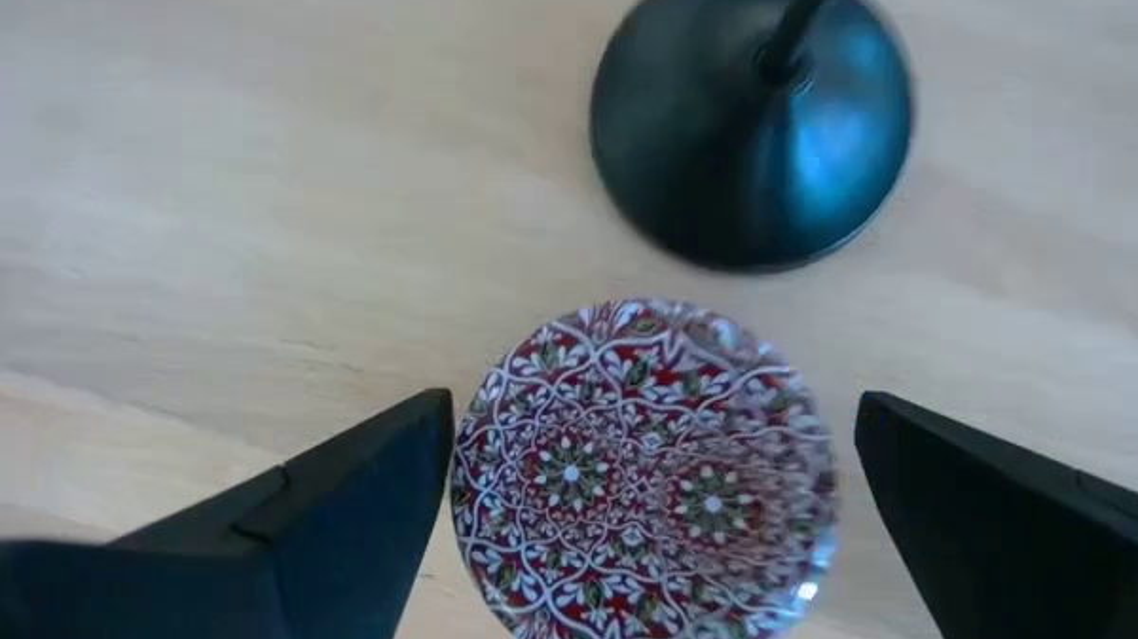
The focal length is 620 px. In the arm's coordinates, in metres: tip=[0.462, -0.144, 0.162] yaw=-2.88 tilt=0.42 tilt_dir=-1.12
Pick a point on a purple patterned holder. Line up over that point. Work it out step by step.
Purple patterned holder: at (645, 488)
Where the gripper would land: (664, 420)
Offset right in the picture ≈ -0.003 m
Offset up in the picture ≈ -0.010 m
Picture right, in the arm's axes = (cos(yaw), sin(yaw)) = (cos(-2.88), sin(-2.88)) = (-0.966, -0.259)
Picture up, in the arm's axes = (-sin(yaw), cos(yaw)) = (0.259, -0.966)
Move = offset right × picture right + offset up × picture up = -0.003 × (-0.966, -0.259) + (-0.010) × (0.259, -0.966) = (0.000, 0.010) m
Target = tip + move = (0.462, -0.144) + (0.000, 0.010) = (0.462, -0.134) m
Distance to move = √(0.000² + 0.010²) = 0.010 m
Already lined up (within 0.02 m)? 0.010 < 0.02, so yes
